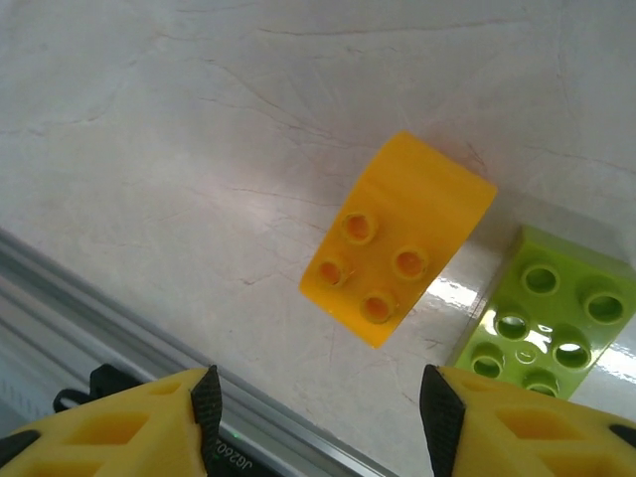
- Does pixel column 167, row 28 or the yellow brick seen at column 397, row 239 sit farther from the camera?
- Pixel column 167, row 28 lies farther out.
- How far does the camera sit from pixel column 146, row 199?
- 19.3 cm.
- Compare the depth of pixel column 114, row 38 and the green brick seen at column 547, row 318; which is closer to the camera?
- The nearer one is the green brick seen at column 547, row 318.
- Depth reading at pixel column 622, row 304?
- Around 9.8 cm.
